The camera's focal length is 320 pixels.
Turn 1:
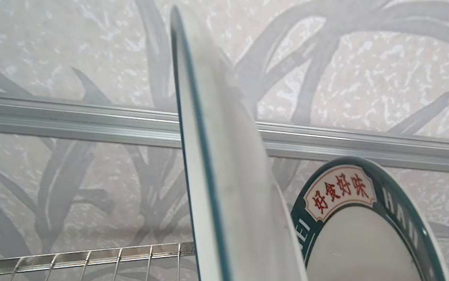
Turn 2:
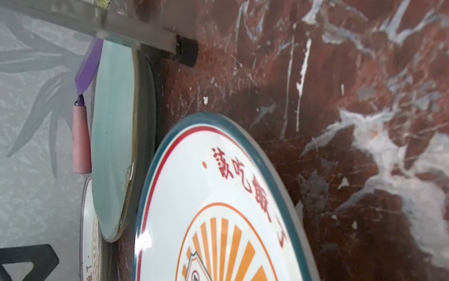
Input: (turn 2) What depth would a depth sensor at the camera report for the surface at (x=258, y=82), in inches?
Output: ~6 in
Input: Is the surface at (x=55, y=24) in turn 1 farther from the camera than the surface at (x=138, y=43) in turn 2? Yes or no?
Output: yes
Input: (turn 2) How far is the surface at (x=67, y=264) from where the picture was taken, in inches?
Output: ~28 in
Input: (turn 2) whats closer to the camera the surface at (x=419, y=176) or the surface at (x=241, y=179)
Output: the surface at (x=419, y=176)
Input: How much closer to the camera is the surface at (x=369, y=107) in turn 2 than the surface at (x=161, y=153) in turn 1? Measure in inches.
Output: 13 in
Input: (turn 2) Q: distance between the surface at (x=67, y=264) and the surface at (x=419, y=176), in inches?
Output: ~30 in
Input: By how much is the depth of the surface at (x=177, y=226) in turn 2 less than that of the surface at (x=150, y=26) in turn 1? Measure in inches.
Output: 7 in
